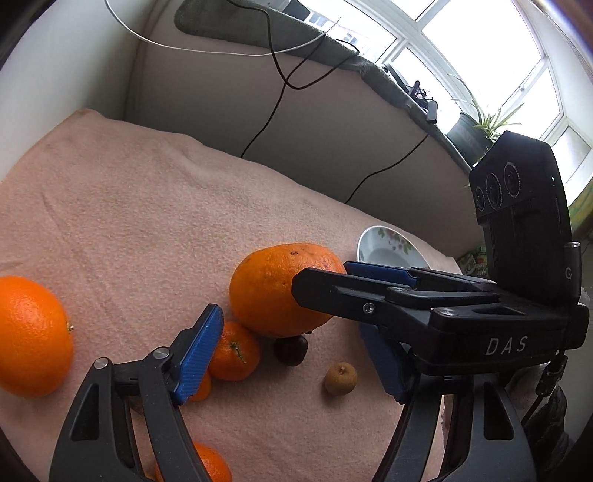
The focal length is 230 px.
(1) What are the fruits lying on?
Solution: They are lying on a soft, pinkish-beige cloth.
(2) Find the depth of the spot at (271, 390). (in inches)
Solution: 5.3 inches
(3) The spot at (459, 220) is further than the spot at (318, 79) by how much (inches)?
Solution: 12.3 inches
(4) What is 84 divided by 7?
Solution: 84 divided by 7 is 12.
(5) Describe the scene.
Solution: A black gripper with blue pads reaches over a pinkish cloth scattered with fruit, with a large orange one by its jaws. A patterned plate sits partly hidden behind the gripper. Cables hang down the wall in the background, below bright windows and a potted plant.
(6) Is the distance from the camera to the flowered plate at (389, 248) smaller than the distance from the camera to the small brown fruit at (341, 378)?
Solution: no
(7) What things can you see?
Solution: I can see several orange fruits, a small brown fruit, a dark round fruit, a plate, some cables, a potted plant and a black gripper with blue pads.
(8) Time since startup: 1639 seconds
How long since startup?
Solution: It has been 1639 seconds since startup.
